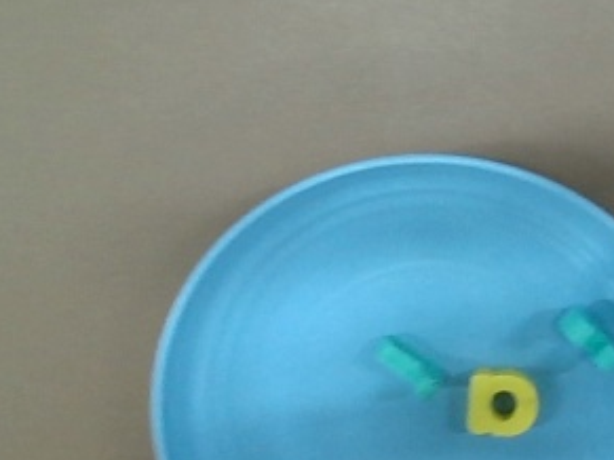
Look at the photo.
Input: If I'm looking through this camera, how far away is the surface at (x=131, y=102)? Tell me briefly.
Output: Approximately 30.4 centimeters.
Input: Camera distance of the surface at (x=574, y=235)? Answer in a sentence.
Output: I'd estimate 26.7 centimeters.
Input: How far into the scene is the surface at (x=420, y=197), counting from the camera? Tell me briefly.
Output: Roughly 27.9 centimeters from the viewpoint.
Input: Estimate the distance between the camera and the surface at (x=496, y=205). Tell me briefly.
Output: Estimated at 27.3 centimeters.
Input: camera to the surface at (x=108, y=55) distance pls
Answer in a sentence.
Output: I'd say 30.3 centimeters.
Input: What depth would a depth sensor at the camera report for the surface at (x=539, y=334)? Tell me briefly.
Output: Roughly 28.3 centimeters.
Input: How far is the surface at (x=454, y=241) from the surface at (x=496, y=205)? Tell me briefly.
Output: Best guess: 2.0 centimeters.
